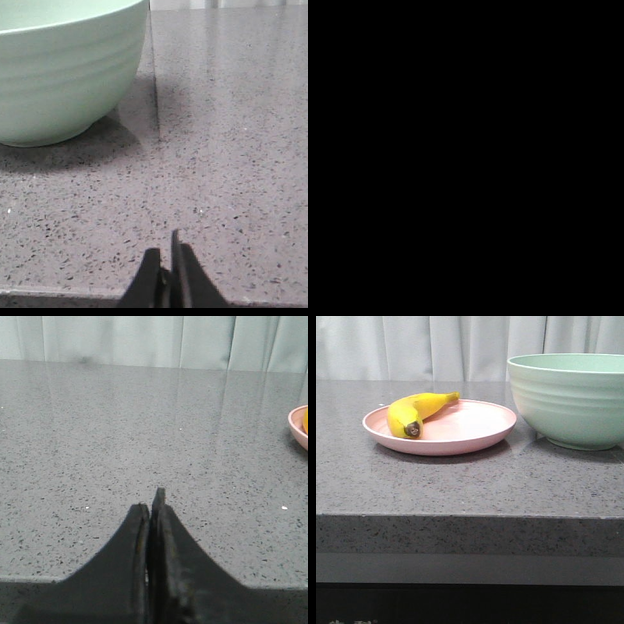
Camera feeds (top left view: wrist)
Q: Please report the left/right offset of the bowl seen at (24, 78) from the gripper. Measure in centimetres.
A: Left 8.2 centimetres
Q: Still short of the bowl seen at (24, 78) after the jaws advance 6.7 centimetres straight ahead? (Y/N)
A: Y
